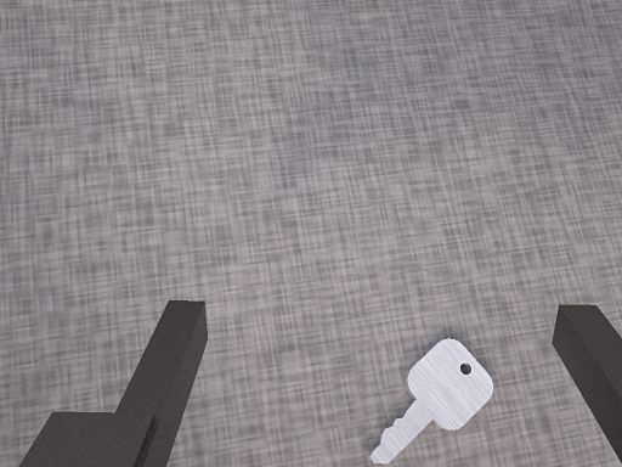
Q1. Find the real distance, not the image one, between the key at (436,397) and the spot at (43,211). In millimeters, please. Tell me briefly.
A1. The distance of the key at (436,397) from the spot at (43,211) is about 146 mm.

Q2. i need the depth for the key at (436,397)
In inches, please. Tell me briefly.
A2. The depth of the key at (436,397) is 8.0 in.

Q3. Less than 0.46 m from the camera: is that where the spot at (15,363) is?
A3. yes

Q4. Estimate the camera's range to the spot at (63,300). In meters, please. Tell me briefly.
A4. In camera coordinates, the spot at (63,300) has a depth of 0.199 m.

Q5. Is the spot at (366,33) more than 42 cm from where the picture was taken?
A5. no

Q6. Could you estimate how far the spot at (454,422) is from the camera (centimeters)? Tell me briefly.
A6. Relative to the camera, the spot at (454,422) sits at a depth of 20.1 cm.

